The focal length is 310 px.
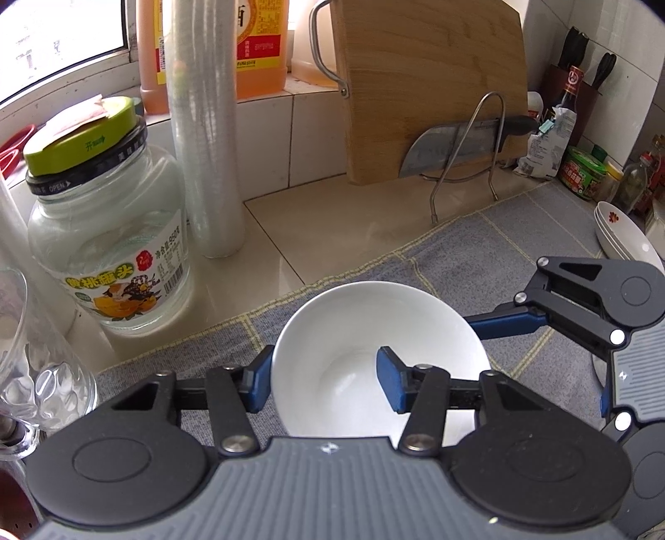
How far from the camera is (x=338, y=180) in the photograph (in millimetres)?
344

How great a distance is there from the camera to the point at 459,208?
0.336 metres

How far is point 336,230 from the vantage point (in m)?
0.286

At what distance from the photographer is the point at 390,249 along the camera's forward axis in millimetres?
278

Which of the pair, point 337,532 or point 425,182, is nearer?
point 337,532

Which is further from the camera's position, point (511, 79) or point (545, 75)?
point (545, 75)

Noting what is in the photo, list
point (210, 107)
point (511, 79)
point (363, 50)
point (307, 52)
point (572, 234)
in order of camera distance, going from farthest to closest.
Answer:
point (572, 234)
point (511, 79)
point (307, 52)
point (363, 50)
point (210, 107)

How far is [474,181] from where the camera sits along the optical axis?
0.394 m

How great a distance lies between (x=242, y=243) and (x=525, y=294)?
21.9cm

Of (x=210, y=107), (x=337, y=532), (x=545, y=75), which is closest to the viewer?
(x=337, y=532)

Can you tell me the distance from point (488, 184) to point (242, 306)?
37.9cm

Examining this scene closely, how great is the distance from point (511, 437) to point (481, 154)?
0.344m

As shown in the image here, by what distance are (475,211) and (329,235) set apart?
19.0cm

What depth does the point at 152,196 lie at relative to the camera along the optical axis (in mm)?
151

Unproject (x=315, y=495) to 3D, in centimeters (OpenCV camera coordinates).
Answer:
(-0.2, 3.6, 4.3)

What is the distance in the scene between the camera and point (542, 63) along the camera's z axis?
39.5 centimetres

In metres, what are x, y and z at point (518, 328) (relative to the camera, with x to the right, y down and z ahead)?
(0.100, 0.026, 0.139)

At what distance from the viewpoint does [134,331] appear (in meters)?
0.186

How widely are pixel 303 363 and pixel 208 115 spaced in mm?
159

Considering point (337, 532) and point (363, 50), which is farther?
point (363, 50)

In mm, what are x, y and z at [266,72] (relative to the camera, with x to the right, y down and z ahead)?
(-54, -180, 223)

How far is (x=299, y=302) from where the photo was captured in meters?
0.224
